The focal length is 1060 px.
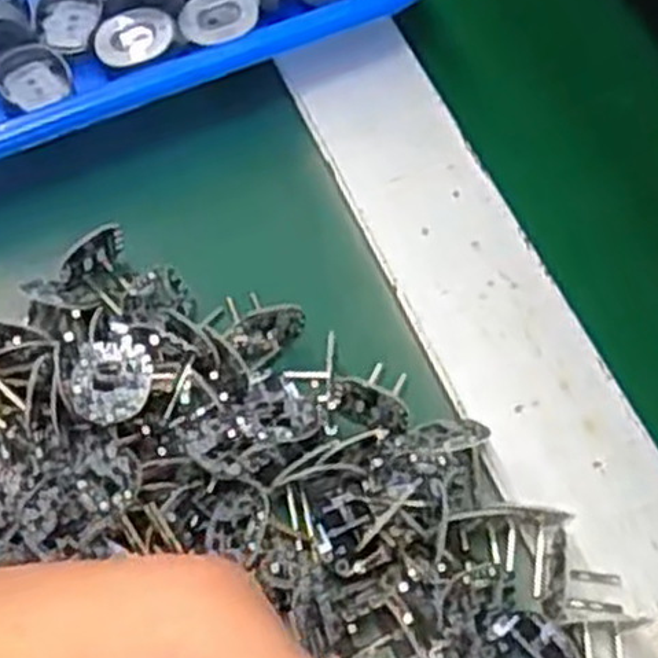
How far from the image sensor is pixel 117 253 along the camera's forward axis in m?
0.34

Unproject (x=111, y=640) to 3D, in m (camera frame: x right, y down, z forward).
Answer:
(-0.031, 0.045, 0.153)

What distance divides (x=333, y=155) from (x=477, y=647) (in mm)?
173

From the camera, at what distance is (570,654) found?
11.01 inches

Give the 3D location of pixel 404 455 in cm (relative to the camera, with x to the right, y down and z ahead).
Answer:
(2.1, 3.5, 29.8)

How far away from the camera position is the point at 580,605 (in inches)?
11.43

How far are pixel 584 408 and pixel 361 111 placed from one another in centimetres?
13.5

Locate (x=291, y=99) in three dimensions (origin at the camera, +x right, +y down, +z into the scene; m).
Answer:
(-0.013, -0.081, 0.374)

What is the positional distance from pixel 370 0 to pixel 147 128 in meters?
0.09

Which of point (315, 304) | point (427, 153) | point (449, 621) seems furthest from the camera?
point (427, 153)

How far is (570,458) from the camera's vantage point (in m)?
0.32

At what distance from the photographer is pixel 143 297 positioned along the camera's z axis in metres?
0.33

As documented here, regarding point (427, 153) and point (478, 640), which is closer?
point (478, 640)

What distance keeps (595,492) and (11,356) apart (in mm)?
174

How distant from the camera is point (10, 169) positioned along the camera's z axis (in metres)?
0.36

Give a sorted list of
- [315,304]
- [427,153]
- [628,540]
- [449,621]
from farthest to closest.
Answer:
1. [427,153]
2. [315,304]
3. [628,540]
4. [449,621]

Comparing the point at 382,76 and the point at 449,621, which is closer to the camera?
the point at 449,621

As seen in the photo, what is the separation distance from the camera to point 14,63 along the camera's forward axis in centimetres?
36.8

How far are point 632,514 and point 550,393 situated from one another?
0.04m

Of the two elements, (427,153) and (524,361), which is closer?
(524,361)

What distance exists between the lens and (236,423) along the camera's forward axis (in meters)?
0.29

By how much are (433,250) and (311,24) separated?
0.09m

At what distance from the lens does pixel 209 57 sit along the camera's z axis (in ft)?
1.16
